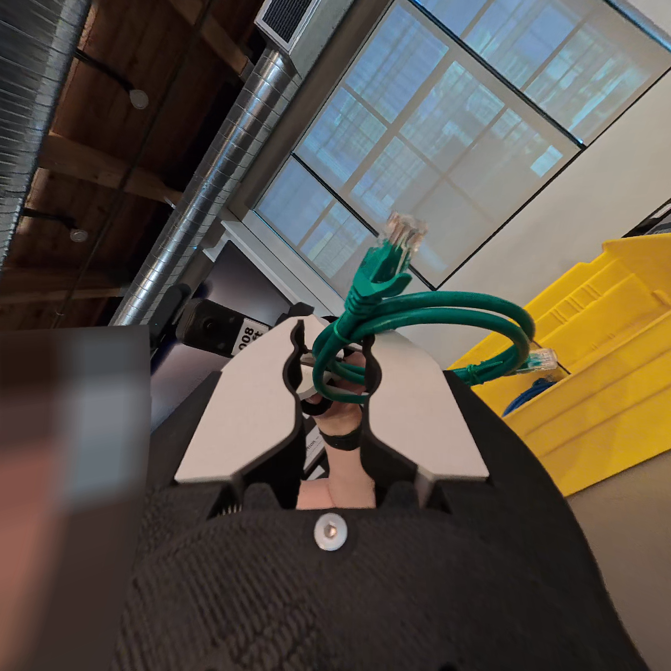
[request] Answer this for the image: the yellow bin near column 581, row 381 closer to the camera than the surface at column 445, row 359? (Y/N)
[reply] Y.
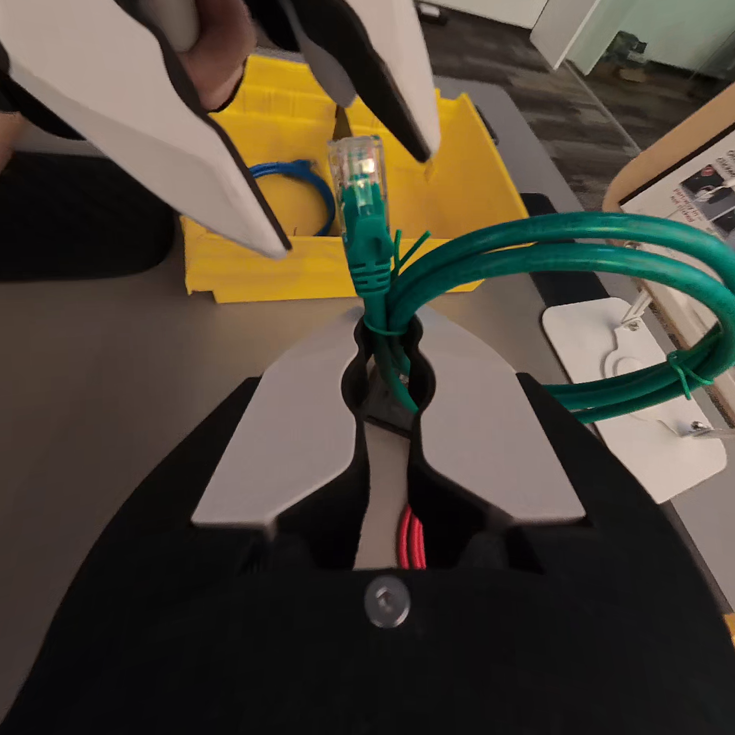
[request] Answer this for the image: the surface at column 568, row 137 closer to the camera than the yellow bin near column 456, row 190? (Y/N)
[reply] N.
